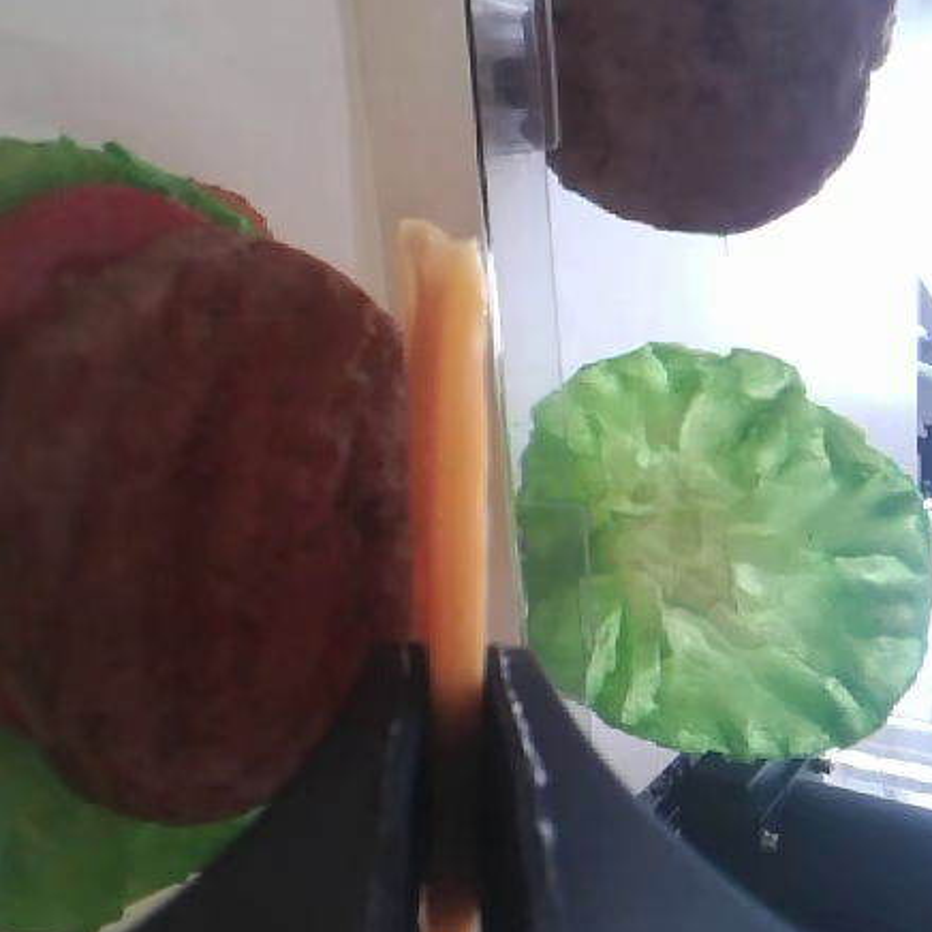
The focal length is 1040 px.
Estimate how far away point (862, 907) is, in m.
0.41
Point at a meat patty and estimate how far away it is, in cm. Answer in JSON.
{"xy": [178, 447], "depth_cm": 14.7}
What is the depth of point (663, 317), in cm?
36.8
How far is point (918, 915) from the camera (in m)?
0.40
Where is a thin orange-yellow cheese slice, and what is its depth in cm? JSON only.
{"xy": [454, 586], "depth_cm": 10.4}
